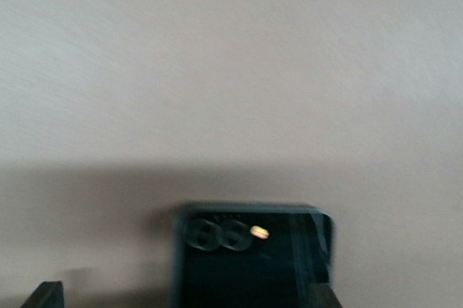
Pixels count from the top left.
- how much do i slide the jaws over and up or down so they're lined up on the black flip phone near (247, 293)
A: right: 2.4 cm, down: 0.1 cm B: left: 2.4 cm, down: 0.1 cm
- A: right: 2.4 cm, down: 0.1 cm
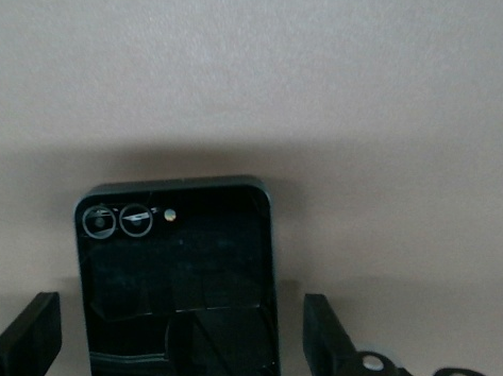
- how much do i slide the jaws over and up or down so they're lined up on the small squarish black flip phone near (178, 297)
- left: 0.0 cm, up: 1.2 cm
